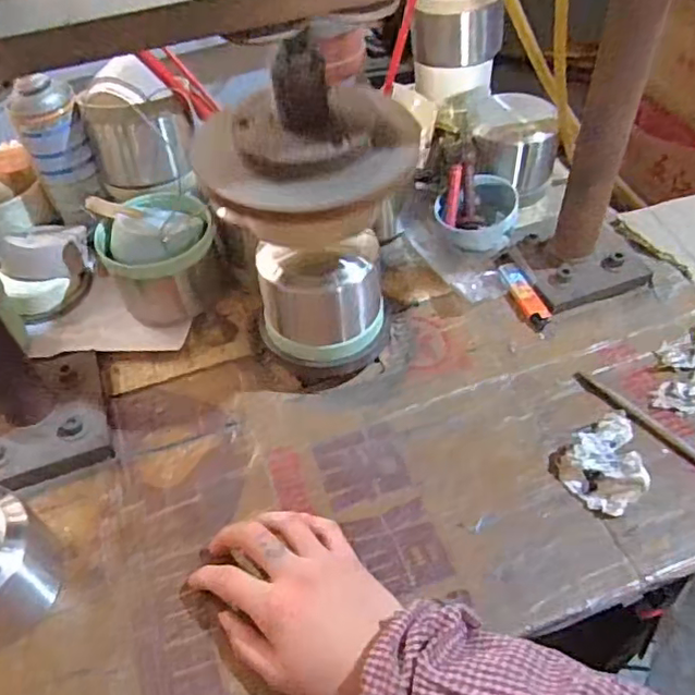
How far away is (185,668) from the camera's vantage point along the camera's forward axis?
43.8 centimetres

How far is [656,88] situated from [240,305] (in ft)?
4.17

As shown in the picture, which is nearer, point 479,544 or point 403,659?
point 403,659

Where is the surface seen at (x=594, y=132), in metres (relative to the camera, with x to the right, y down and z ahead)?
(0.201, -0.175, 0.528)

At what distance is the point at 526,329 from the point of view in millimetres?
608

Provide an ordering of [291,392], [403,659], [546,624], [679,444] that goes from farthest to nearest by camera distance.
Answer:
[291,392] → [679,444] → [546,624] → [403,659]

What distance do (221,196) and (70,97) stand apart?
29.4 cm

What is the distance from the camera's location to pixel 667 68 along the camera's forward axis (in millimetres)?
1422

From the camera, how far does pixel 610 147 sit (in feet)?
1.76

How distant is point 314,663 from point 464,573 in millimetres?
135

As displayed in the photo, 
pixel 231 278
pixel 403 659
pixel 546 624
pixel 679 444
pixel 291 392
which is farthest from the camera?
pixel 231 278

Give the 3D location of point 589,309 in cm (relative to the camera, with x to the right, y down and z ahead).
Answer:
(23.0, -3.6, 61.5)

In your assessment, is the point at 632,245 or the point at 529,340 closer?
the point at 529,340

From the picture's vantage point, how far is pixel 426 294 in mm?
648

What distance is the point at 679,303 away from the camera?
0.61 metres

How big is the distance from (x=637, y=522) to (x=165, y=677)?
35.6 cm

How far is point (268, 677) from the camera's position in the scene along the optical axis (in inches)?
16.08

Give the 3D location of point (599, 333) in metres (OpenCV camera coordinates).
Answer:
(0.235, -0.013, 0.604)

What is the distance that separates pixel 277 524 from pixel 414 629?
4.74 inches

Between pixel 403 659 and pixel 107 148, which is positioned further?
pixel 107 148

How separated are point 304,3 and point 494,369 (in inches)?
13.89

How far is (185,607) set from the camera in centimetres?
46.4

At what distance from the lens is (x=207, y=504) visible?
0.52 meters
